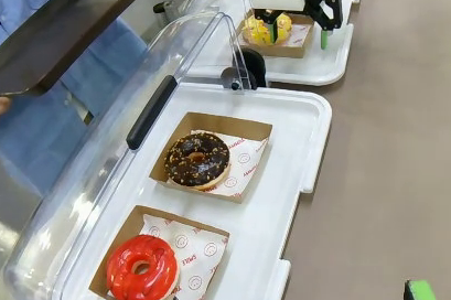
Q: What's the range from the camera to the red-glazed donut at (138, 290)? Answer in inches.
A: About 17.2 inches.
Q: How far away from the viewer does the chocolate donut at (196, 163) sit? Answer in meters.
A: About 0.545 meters.
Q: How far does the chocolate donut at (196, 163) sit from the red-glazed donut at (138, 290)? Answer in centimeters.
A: About 19.3 centimeters.
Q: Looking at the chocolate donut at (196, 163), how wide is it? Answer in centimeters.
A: About 8.9 centimeters.
